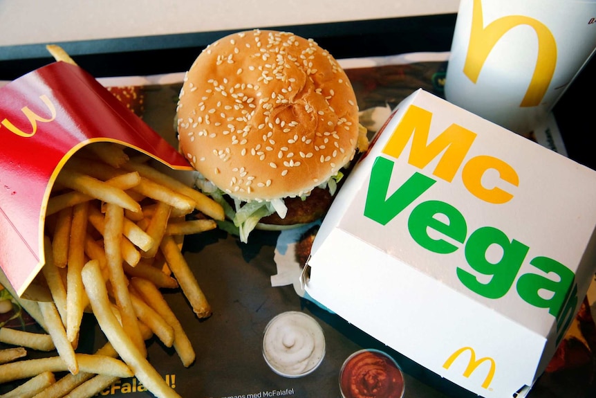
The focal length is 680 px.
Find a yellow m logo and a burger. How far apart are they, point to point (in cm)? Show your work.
Yellow m logo: pixel (473, 364), depth ≈ 34.0 cm
Burger: pixel (267, 127), depth ≈ 37.1 cm
Difference in the image plane ≈ 15.9 cm
Depth difference = 37.1 − 34.0 = 3.1 cm
Distance = √(difference in the image plane² + depth difference²) = √(15.9² + 3.1²) = 16.2 cm
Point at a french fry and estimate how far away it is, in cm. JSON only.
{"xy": [119, 273], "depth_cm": 35.4}
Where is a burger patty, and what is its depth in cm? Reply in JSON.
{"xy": [303, 209], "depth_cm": 40.1}
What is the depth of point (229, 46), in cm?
39.7
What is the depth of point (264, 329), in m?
0.395
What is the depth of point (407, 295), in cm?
33.4
